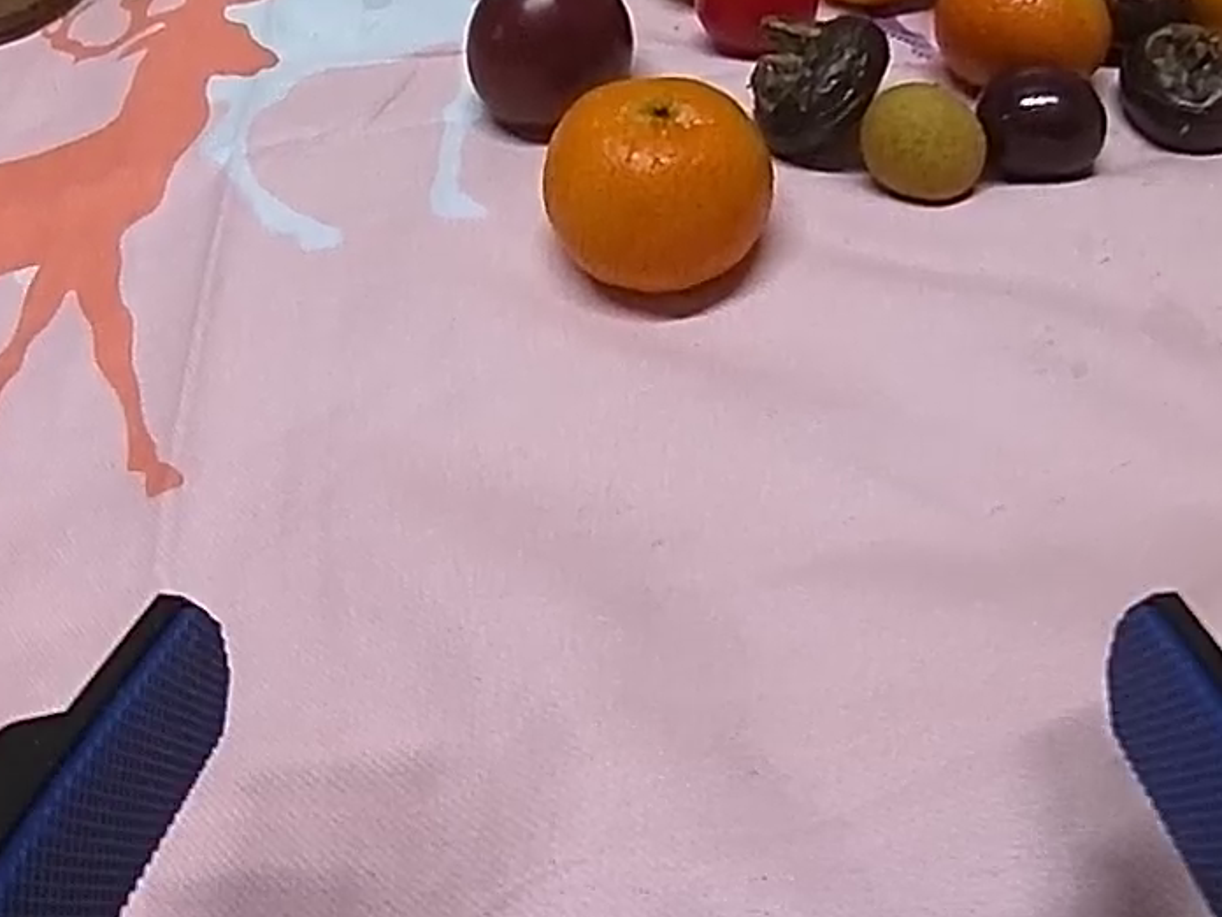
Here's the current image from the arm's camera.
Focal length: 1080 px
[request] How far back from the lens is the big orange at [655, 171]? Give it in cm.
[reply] 19.9 centimeters
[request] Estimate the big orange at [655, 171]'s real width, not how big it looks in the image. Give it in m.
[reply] 0.044 meters
